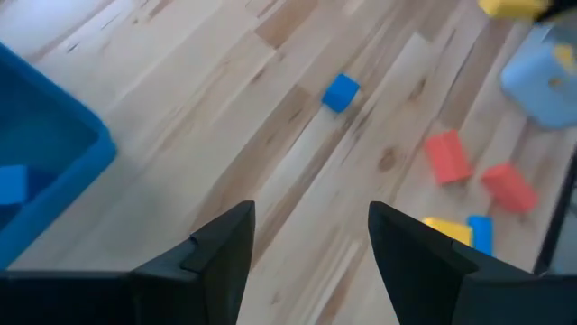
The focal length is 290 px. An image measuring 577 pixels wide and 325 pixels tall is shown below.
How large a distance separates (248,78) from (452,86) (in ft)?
0.974

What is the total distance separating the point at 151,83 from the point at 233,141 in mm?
112

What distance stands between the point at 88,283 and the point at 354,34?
0.434 meters

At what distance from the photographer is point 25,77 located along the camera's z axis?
0.297 meters

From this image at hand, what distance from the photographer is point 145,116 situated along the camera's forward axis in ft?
1.046

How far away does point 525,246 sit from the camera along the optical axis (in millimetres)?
394

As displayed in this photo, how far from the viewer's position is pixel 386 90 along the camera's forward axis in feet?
1.302

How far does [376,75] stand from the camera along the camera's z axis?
1.308 ft

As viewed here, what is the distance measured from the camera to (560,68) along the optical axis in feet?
1.226

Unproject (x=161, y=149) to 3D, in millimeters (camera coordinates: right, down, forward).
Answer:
(-140, -17, 316)

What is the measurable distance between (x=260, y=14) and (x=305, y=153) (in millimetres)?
191

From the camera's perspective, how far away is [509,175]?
1.225 ft

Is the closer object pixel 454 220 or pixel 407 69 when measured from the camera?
pixel 454 220

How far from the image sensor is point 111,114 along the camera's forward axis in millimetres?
311

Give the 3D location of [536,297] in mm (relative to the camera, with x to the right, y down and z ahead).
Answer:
(39, 21, 45)

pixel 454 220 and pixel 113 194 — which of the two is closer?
pixel 113 194

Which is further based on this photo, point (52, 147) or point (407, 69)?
point (407, 69)

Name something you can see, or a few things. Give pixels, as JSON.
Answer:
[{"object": "blue block", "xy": [11, 183]}]
